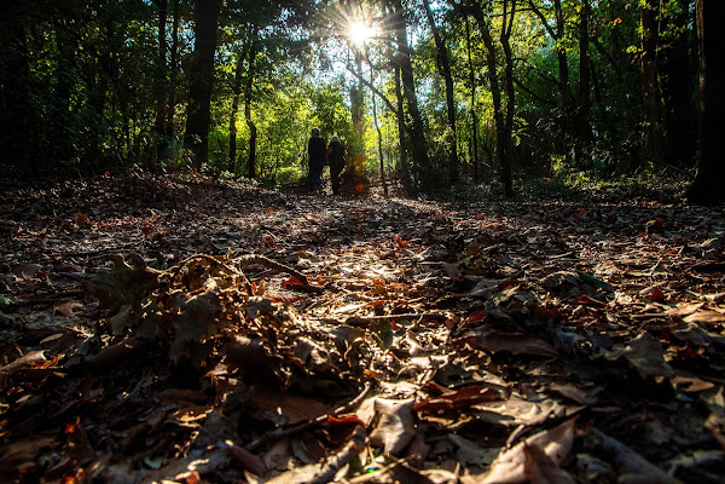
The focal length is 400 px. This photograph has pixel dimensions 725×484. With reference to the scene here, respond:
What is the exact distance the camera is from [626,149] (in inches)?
424

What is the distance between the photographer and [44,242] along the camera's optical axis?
409cm

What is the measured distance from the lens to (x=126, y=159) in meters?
9.23

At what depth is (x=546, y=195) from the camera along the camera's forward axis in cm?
1070

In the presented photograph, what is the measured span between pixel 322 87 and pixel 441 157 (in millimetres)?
13069

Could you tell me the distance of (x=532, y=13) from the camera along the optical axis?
17906 mm

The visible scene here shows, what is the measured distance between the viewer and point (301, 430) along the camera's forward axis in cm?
116

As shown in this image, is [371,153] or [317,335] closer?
[317,335]

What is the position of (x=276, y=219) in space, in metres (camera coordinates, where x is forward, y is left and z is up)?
(6.36, 1.38, 0.36)

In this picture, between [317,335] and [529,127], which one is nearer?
[317,335]

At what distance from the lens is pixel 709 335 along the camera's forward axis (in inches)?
52.9

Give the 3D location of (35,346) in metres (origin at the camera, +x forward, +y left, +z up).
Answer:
(1.82, 1.49, -0.48)

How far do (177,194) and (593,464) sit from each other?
8.29 metres

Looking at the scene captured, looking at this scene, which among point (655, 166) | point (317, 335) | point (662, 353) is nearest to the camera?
point (662, 353)

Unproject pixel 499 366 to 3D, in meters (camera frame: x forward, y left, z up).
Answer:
(1.46, -0.50, -0.45)

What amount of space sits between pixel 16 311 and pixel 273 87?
14965 millimetres

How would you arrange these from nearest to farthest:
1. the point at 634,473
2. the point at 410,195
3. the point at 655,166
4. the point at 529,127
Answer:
the point at 634,473, the point at 655,166, the point at 410,195, the point at 529,127

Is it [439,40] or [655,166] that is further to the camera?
[439,40]

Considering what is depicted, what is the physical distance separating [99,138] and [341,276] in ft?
26.4

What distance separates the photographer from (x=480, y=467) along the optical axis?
3.22 feet

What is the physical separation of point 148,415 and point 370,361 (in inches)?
30.7

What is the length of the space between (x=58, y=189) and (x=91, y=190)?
0.47 meters

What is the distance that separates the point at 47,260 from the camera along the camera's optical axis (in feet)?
11.2
